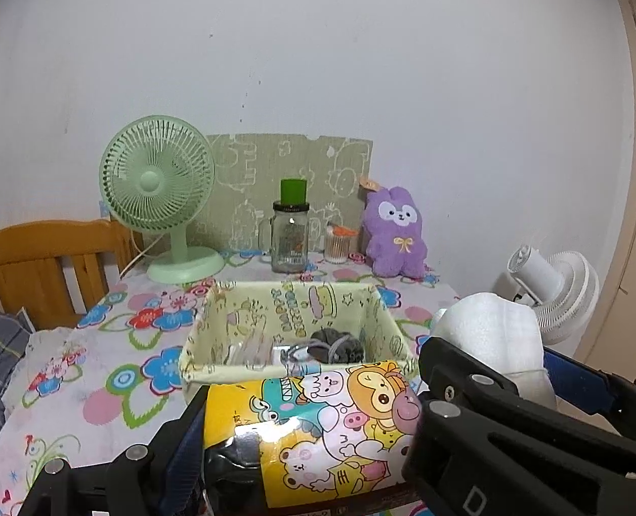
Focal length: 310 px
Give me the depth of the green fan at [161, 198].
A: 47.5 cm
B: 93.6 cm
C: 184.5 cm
A
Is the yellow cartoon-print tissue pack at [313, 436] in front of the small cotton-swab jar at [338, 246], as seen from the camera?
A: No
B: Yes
B
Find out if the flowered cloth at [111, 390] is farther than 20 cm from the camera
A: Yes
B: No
A
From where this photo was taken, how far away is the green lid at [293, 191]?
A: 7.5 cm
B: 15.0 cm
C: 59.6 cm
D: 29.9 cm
C
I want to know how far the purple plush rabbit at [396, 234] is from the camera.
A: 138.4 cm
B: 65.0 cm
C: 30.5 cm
B
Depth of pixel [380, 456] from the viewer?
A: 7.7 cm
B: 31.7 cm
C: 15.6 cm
A
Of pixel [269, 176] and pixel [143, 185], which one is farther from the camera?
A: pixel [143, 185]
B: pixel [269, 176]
B
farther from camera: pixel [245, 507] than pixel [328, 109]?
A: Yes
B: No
B
